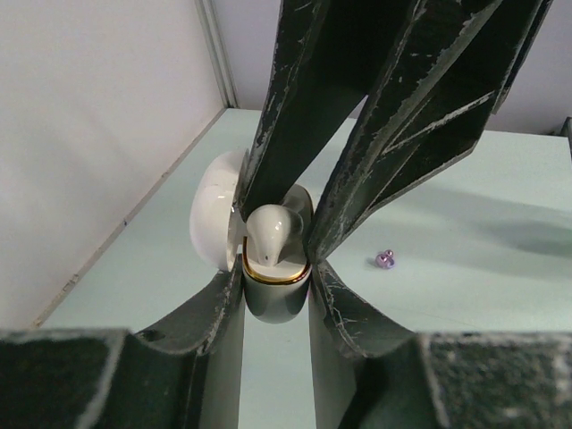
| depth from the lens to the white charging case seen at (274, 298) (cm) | 12 |
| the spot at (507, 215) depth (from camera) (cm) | 58 |
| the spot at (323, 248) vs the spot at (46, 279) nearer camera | spot at (323, 248) |
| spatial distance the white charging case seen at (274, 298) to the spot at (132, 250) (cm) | 58 |
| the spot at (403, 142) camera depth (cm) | 12 |
